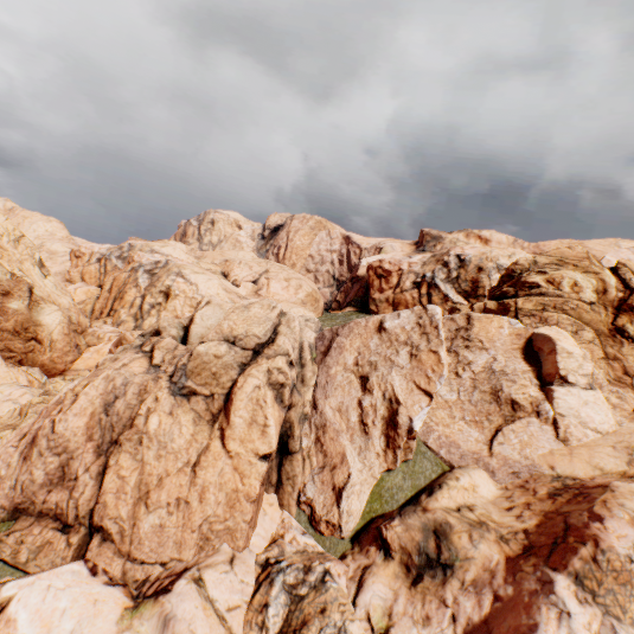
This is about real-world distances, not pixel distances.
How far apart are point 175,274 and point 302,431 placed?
51.2 meters

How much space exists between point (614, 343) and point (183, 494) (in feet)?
60.9

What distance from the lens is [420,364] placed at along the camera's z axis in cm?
1407

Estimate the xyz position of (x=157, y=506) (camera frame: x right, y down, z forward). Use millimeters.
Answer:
(-5141, 6092, 12679)

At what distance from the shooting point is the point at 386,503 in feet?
42.6

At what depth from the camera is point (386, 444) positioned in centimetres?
1365

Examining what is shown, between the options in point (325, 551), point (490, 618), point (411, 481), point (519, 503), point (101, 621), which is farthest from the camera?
point (411, 481)

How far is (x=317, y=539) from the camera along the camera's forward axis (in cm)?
1261

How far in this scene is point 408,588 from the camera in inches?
404

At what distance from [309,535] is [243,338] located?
7131 mm

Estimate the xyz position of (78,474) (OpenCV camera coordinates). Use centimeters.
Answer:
(-826, 546, 1366)

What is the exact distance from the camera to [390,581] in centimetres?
1059

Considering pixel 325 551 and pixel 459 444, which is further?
pixel 459 444

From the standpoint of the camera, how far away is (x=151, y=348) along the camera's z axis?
17.8 m

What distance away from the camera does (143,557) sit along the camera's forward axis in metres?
12.1

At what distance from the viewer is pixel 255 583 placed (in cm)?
1098

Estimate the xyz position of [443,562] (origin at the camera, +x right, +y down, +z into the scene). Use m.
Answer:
(3.36, 6.46, 10.33)

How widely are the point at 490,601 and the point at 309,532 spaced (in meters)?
5.80

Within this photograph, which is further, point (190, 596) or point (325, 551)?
point (325, 551)

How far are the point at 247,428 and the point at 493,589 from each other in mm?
8042

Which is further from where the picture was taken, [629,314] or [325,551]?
[629,314]

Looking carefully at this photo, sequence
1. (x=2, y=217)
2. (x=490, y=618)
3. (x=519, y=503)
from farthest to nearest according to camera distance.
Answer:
1. (x=2, y=217)
2. (x=519, y=503)
3. (x=490, y=618)

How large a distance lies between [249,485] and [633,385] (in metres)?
16.2
